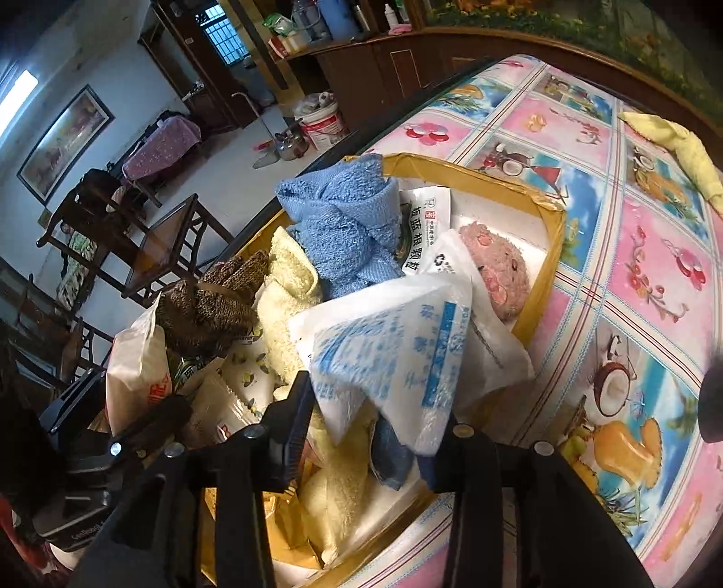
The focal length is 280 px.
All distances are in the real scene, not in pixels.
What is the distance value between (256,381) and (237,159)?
2.73m

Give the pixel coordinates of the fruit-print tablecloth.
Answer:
(654,271)

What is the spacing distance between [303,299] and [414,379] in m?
0.08

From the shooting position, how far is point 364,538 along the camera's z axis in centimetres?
10.6

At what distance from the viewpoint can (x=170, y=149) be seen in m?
2.31

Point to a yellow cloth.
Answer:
(678, 149)

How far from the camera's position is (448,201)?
0.554ft

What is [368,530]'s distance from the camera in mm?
108

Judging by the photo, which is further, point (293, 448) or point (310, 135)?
point (310, 135)

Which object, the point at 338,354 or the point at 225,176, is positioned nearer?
the point at 338,354

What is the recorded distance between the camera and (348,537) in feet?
0.35

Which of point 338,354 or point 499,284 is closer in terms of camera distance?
point 338,354

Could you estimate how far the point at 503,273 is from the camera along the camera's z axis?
0.13m

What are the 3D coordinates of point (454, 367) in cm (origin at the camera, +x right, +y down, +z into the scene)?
(3.2, 2.1, 8.9)

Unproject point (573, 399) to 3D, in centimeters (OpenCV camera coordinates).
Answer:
(11.9, 5.1, 11.4)

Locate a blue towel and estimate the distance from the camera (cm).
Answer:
(343,226), 13.5 cm

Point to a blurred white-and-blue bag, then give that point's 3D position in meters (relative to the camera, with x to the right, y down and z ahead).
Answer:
[397, 353], at (0.013, 0.015, 0.091)

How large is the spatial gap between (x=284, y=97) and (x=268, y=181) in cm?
74.1

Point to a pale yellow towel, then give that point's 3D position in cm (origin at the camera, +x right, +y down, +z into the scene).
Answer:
[289, 280], at (-3.7, -1.4, 14.5)

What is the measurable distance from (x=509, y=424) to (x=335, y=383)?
0.323ft

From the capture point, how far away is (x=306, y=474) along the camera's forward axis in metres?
0.12

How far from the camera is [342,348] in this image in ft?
0.31

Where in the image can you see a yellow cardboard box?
(546, 253)
